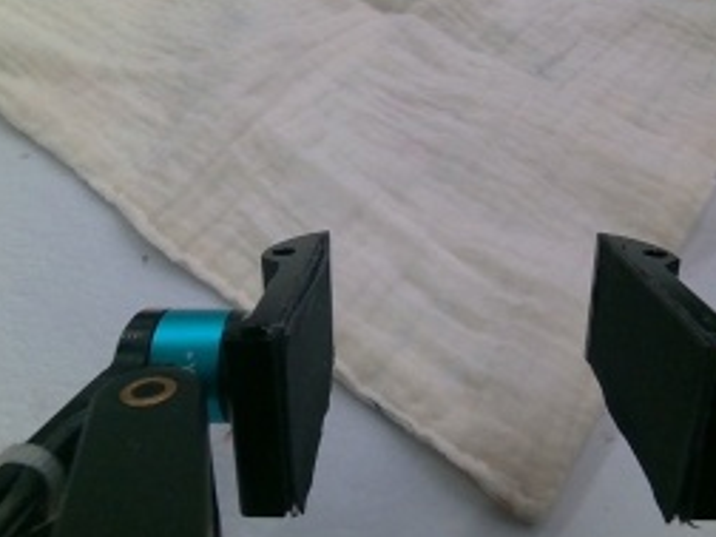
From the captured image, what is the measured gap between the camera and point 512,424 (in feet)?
0.479

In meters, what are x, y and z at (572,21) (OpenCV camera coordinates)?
(0.093, -0.107, 0.256)

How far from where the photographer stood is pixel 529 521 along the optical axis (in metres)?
0.133

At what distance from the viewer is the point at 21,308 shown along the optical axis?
16.3cm

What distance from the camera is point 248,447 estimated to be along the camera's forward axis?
3.01 inches

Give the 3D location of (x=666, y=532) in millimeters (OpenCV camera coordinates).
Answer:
(68, 58, 132)

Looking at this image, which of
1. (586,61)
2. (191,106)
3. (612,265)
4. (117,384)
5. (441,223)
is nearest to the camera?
(117,384)

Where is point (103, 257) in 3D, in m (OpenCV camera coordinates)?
(-0.069, -0.003, 0.174)

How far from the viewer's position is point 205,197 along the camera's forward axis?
0.188m

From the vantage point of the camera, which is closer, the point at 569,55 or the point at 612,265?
the point at 612,265

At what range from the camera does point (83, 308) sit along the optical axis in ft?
0.537

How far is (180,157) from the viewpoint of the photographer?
0.198m

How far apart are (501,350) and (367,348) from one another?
0.034 m

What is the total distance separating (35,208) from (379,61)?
12.8 cm

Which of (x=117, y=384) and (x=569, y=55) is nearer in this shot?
(x=117, y=384)

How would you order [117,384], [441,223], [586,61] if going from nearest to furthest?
[117,384] → [441,223] → [586,61]

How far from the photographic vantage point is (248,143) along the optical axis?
0.666 feet

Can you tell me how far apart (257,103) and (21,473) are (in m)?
0.169

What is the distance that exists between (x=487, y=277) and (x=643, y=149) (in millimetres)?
85

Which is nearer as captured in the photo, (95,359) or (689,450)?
(689,450)

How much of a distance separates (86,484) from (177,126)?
16.7 centimetres

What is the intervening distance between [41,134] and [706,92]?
23.9 cm

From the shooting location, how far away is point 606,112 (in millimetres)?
219
